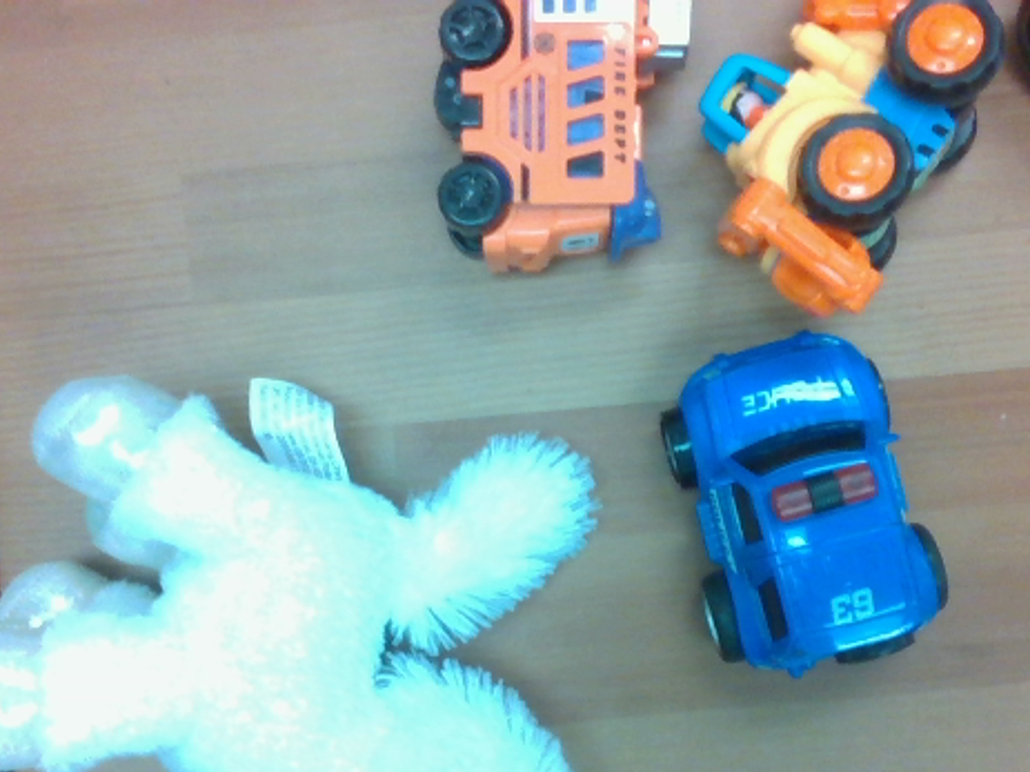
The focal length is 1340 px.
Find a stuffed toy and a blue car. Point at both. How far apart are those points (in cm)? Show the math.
Stuffed toy: pixel (274, 672), depth ~ 36.4 cm
Blue car: pixel (777, 428), depth ~ 39.3 cm
Difference across the image ~ 15.7 cm
Depth difference = 39.3 - 36.4 = 2.9 cm
Total distance = sqrt(difference across the image**2 + depth difference**2) = sqrt(15.7**2 + 2.9**2) = 16.0 cm
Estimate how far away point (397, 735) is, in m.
0.382
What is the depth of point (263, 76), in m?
0.433
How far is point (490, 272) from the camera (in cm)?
43.1
